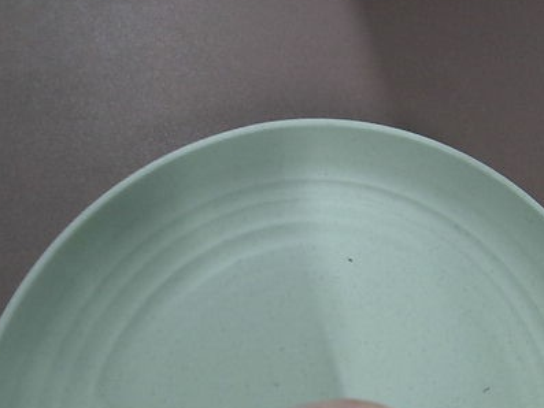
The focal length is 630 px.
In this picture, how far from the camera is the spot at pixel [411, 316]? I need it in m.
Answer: 0.233 m
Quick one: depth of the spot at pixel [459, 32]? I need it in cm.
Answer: 27.1 cm
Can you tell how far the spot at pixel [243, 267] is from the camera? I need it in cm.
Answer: 22.5 cm
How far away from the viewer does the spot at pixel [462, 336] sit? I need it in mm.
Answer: 234 mm
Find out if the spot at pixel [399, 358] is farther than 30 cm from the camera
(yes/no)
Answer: No
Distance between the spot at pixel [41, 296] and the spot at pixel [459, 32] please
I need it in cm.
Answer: 19.8 cm
